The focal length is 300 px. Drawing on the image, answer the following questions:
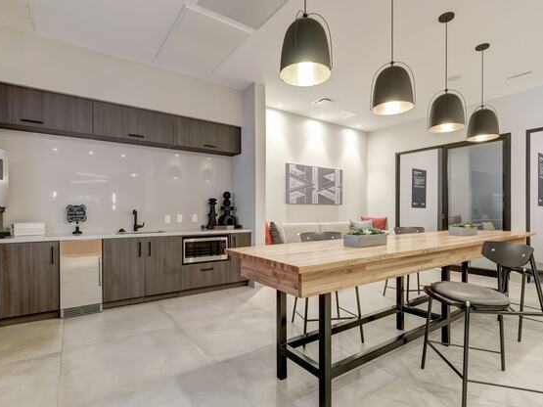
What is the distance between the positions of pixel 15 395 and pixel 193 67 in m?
3.86

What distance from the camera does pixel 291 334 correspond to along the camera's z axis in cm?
277

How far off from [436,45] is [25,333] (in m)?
5.40

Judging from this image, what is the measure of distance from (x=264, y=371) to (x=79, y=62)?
13.1 ft

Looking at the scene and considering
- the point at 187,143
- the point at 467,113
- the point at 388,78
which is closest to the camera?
the point at 388,78

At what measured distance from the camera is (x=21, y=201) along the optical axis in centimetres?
357

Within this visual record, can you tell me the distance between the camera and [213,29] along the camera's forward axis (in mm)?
3265

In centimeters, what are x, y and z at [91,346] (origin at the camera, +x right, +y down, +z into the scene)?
(-156, 124, 262)

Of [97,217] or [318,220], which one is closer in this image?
[97,217]

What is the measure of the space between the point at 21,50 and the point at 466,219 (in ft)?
23.8

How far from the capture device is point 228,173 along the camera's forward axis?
510cm

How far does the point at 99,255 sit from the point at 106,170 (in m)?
1.24

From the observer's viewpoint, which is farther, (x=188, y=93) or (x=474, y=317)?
(x=188, y=93)

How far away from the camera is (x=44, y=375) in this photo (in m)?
2.18

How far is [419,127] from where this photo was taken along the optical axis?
631 centimetres

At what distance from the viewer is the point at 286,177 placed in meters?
5.81

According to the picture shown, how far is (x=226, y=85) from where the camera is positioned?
473 cm

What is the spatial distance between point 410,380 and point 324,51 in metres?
2.25

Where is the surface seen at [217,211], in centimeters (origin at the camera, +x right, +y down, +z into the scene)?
(-89, 14, 497)

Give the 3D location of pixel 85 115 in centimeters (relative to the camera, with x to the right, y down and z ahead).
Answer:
(-227, -107, 369)

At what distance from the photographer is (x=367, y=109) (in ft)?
18.7

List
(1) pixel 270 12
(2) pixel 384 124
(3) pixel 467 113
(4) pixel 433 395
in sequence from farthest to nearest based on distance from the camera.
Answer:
(2) pixel 384 124
(3) pixel 467 113
(1) pixel 270 12
(4) pixel 433 395

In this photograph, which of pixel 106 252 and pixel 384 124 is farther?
pixel 384 124
